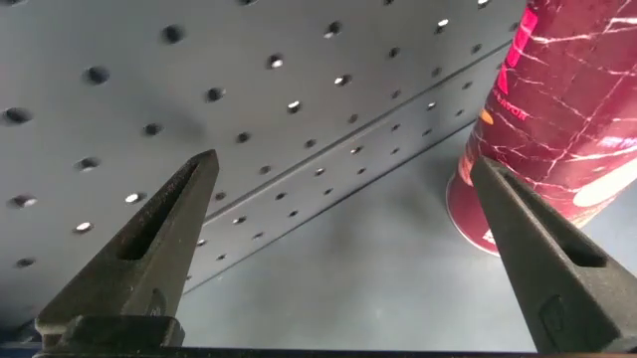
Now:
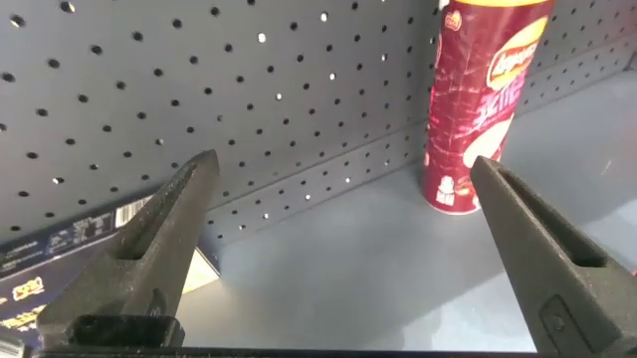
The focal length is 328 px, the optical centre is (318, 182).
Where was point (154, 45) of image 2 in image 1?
out of view
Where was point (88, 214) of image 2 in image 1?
out of view
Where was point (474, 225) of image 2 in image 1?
hidden
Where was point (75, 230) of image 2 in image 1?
out of view
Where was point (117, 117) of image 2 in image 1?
out of view
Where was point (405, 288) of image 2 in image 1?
out of view
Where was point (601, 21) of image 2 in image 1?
out of view
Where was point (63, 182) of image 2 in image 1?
out of view
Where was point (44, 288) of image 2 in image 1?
out of view
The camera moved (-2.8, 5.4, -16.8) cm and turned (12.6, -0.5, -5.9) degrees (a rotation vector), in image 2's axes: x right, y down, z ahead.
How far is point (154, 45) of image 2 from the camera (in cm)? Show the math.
Same point in image 1: out of view, so can't triangulate
Depth ≈ 20.6 cm
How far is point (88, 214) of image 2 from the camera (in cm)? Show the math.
Same point in image 1: out of view, so can't triangulate
Depth ≈ 25.8 cm
